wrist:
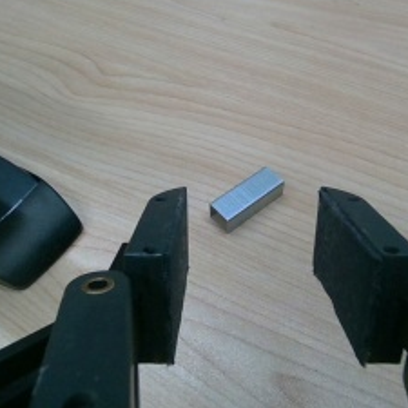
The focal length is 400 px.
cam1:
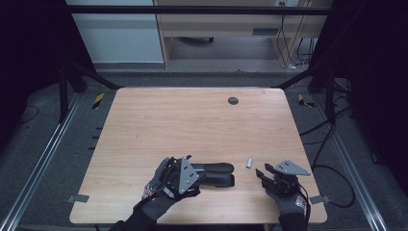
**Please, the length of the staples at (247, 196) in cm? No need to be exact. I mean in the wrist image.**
Judging from the image, the staples at (247, 196) is about 4 cm long.

